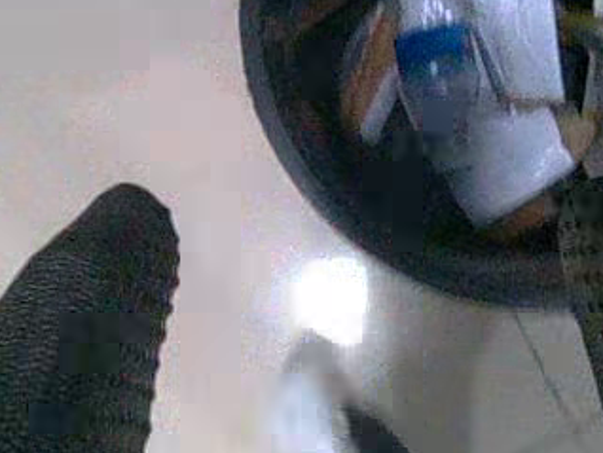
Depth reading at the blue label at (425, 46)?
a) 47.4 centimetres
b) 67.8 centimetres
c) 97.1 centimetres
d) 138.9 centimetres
a
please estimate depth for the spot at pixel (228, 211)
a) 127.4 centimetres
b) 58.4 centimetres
b
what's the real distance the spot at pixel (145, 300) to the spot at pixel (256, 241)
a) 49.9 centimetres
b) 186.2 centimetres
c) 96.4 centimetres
a
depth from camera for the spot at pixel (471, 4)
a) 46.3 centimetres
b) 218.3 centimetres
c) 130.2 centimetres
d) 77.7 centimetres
a
